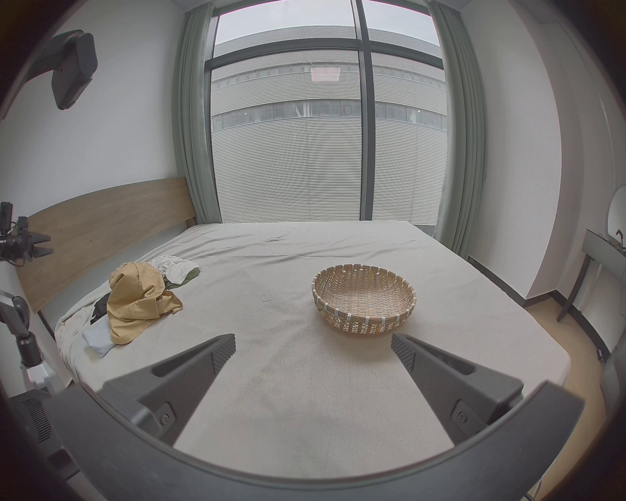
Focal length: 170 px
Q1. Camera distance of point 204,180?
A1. approximately 125.8 centimeters

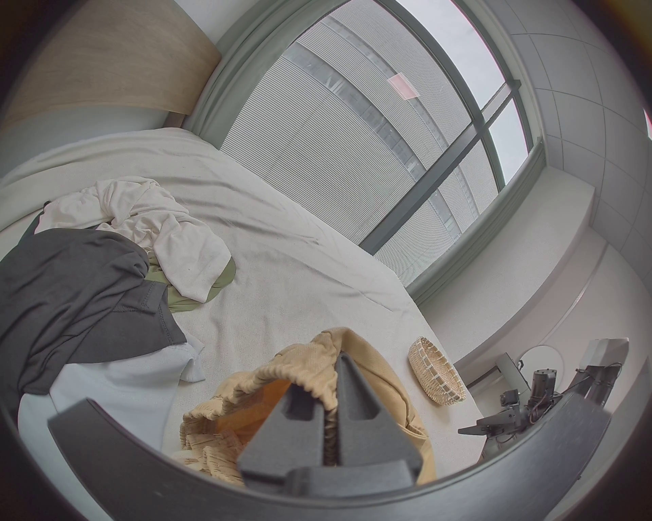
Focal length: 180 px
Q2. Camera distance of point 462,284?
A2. approximately 161.6 centimeters

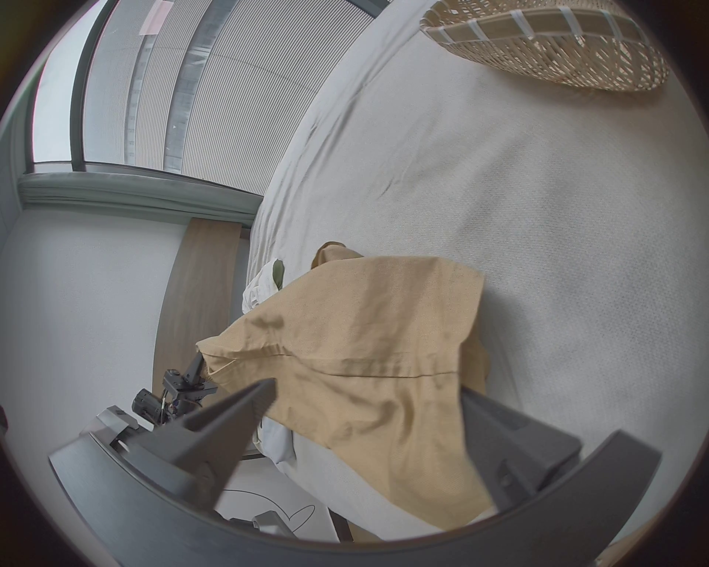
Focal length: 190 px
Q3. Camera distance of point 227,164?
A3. approximately 96.5 centimeters

